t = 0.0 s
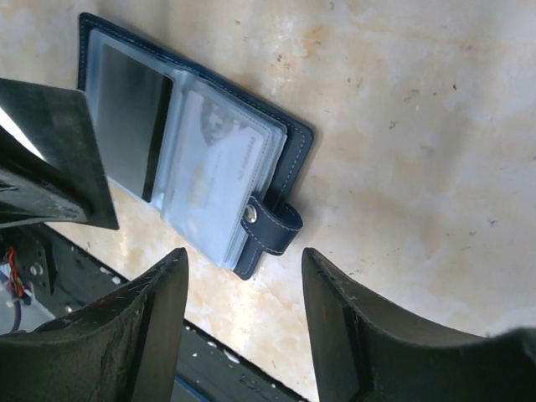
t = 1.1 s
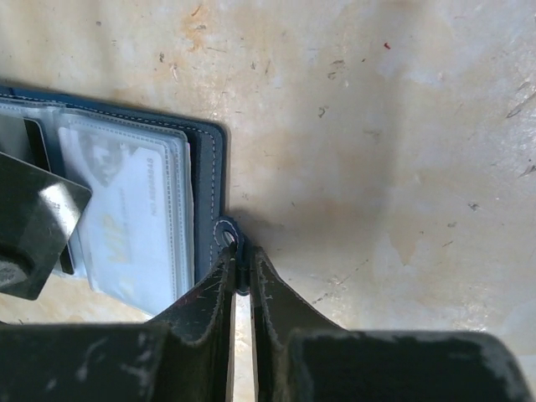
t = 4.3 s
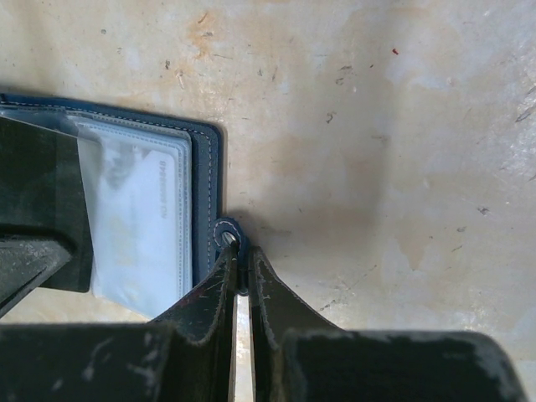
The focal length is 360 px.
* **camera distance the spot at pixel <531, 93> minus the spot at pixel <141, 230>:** -5.7 centimetres
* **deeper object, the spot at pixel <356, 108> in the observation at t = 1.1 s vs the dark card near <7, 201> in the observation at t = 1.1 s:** the dark card near <7, 201> in the observation at t = 1.1 s
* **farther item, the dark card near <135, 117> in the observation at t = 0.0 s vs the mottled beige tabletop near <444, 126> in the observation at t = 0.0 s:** the dark card
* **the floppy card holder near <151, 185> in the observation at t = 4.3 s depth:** 14.0 centimetres
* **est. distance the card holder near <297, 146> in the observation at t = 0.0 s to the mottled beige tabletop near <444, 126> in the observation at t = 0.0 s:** 6.2 centimetres
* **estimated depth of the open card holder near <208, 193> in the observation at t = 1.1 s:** 13.9 centimetres
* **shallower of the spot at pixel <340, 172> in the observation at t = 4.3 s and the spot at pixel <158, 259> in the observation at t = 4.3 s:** the spot at pixel <340, 172> in the observation at t = 4.3 s
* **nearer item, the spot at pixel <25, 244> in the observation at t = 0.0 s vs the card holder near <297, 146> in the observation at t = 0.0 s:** the card holder near <297, 146> in the observation at t = 0.0 s
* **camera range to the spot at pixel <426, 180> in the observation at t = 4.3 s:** 11.5 centimetres
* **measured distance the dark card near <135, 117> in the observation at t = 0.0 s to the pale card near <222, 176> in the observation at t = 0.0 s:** 6.9 centimetres
